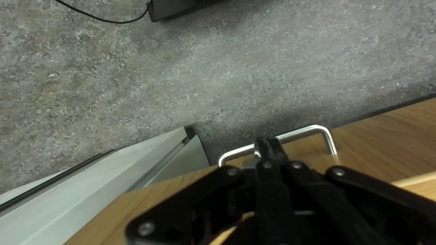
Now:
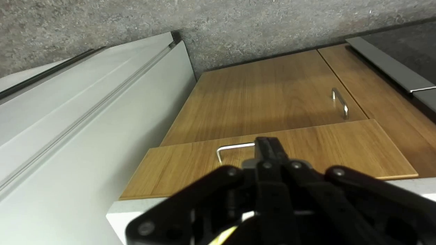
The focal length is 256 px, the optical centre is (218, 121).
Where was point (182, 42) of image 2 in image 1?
[197, 136]
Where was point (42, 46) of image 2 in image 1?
[49, 156]
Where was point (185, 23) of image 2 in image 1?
[198, 117]
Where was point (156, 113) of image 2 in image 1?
hidden
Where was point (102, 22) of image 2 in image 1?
[113, 125]
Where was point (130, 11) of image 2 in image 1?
[141, 111]
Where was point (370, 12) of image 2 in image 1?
[398, 84]
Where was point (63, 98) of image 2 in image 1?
[38, 225]
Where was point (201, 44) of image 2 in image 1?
[217, 137]
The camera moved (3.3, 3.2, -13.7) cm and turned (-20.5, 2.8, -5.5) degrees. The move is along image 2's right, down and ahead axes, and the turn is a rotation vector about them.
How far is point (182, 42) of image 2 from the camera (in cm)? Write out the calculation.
Same point in image 1: (197, 136)
Lens distortion: small
With the camera's turn undone = (197, 136) rotated by (20.5, -2.8, 5.5) degrees = (186, 39)
Shift in x = 186 − 182 = 4 px, too small to triangulate
Estimated depth ≈ 110.4 cm
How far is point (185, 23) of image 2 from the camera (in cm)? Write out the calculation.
Same point in image 1: (198, 117)
Lens distortion: small
With the camera's turn undone = (198, 117) rotated by (20.5, -2.8, 5.5) degrees = (188, 18)
Shift in y = 18 − 23 = -5 px, too small to triangulate
Estimated depth ≈ 109.9 cm
